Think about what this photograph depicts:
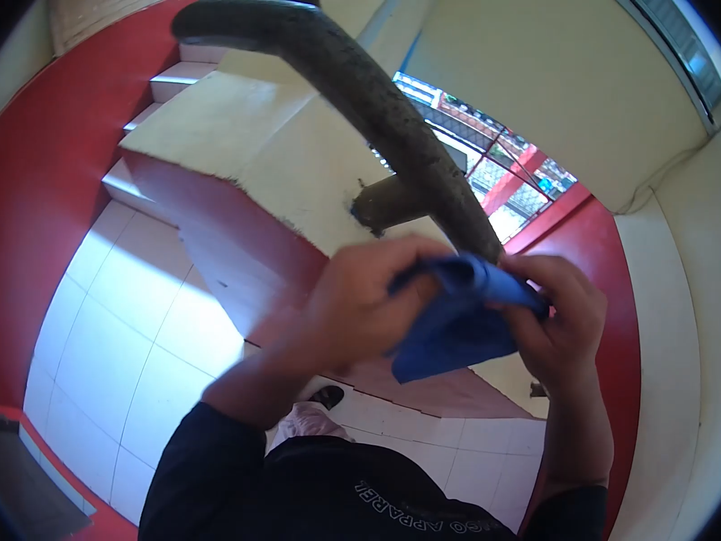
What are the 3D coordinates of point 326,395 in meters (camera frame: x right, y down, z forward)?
(-0.167, 0.620, 1.274)

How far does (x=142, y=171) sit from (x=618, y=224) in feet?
10.901

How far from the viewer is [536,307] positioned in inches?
6.34

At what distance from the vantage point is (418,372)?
0.293 metres

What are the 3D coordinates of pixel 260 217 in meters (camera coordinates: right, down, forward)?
(-0.097, -0.051, 0.255)

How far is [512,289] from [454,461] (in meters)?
2.177

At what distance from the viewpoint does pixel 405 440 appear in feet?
5.075

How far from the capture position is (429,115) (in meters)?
2.900

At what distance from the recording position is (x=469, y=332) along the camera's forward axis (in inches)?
8.55

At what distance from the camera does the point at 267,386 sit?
232 millimetres

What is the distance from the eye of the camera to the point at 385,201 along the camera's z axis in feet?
0.978

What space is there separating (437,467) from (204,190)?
2.121 m

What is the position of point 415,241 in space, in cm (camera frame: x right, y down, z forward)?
(3.5, -1.9, 17.6)

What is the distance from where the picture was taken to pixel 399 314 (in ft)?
0.575

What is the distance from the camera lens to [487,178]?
5147mm
